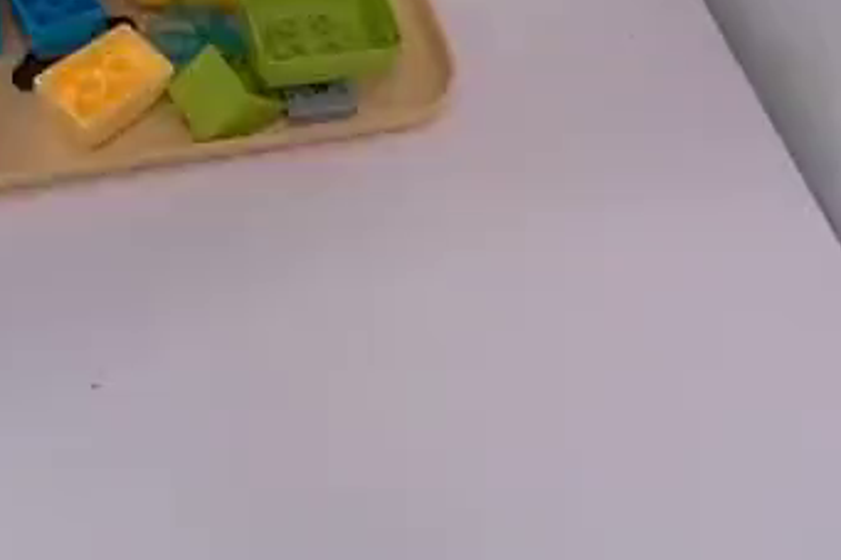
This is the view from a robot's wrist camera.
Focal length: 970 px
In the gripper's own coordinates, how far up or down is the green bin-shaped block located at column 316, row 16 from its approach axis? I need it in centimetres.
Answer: down 6.7 cm
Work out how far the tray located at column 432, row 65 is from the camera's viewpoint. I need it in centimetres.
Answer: 47.4 cm
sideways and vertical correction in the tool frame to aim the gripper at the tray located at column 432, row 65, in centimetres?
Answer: right 0.9 cm / down 9.9 cm
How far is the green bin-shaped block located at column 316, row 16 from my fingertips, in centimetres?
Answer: 35.9 cm
